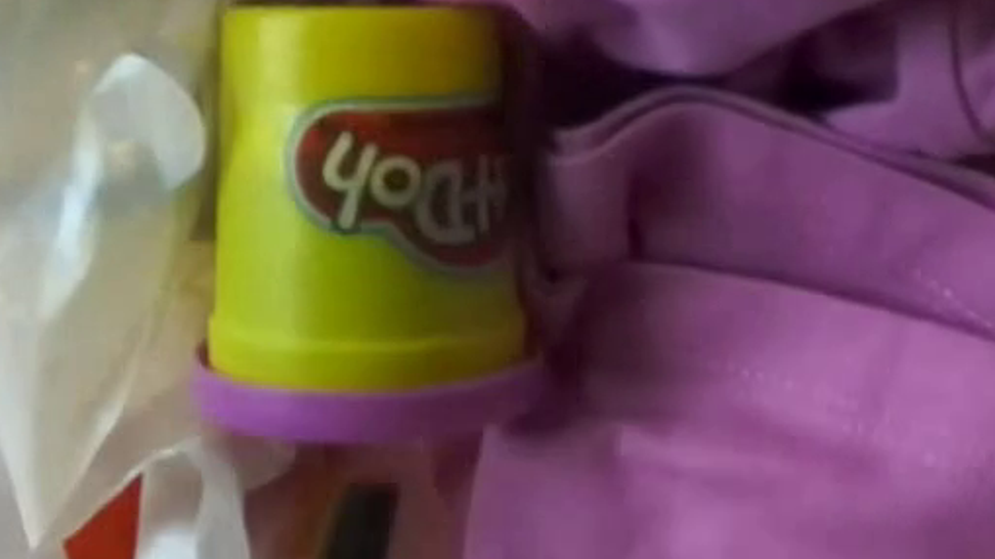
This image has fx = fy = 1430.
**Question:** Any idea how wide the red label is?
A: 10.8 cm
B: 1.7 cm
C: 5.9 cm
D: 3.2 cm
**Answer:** B

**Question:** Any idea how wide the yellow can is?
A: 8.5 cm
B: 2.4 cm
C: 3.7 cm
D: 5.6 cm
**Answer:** C

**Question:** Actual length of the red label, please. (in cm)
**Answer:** 2.7 cm

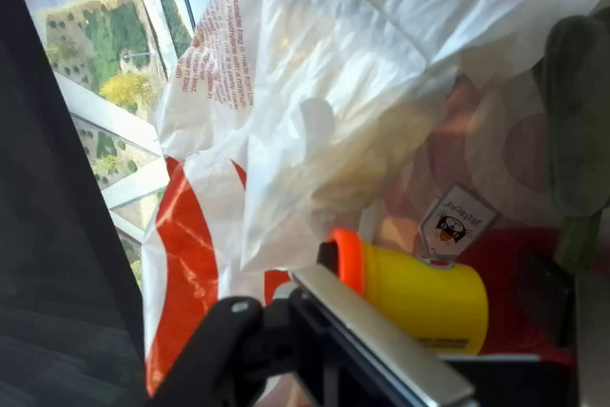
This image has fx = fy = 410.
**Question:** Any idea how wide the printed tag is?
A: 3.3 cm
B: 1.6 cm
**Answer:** A

